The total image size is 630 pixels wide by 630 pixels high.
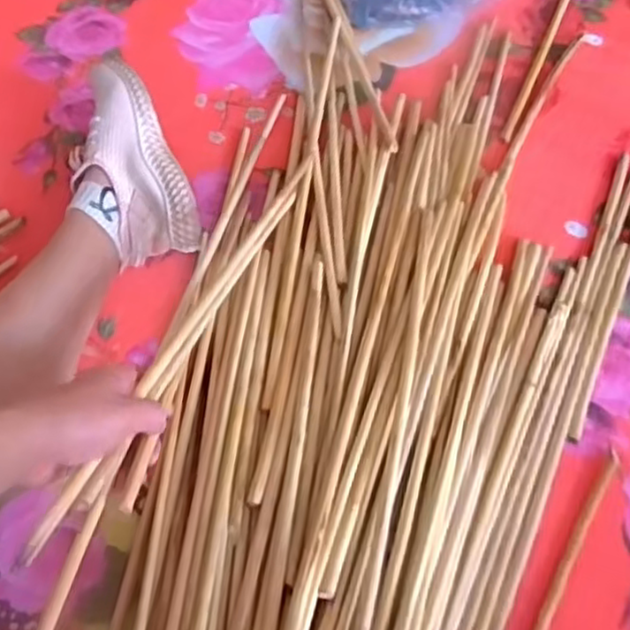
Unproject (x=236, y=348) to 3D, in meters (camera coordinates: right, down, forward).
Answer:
(-0.073, 0.029, 0.629)

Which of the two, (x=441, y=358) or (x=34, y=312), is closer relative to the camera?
(x=34, y=312)

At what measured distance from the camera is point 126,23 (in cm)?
88.1

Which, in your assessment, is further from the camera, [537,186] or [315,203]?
[537,186]

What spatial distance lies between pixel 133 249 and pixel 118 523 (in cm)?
25.0

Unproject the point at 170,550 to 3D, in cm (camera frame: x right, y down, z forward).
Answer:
(-11.2, 17.7, 54.0)

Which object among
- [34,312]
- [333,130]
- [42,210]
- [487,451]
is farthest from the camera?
[333,130]

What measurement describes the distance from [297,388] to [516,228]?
0.304 m

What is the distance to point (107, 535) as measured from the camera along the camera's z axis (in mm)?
569

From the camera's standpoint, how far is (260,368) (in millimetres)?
615

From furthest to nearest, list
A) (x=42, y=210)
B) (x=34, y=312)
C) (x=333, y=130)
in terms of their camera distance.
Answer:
1. (x=333, y=130)
2. (x=42, y=210)
3. (x=34, y=312)

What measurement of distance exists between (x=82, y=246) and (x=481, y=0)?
2.078 ft

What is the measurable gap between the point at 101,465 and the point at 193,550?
0.428 ft

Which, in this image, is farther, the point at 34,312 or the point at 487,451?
the point at 487,451

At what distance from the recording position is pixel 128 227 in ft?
2.139

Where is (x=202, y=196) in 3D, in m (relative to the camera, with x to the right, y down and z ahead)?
(-0.126, -0.132, 0.761)

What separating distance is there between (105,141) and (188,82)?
0.697 feet

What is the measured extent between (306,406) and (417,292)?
0.503 ft

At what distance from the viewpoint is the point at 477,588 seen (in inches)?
22.99

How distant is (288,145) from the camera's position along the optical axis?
0.793 meters

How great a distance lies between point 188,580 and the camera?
51.1cm

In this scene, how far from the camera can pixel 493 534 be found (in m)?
0.602

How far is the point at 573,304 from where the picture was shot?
28.59 inches
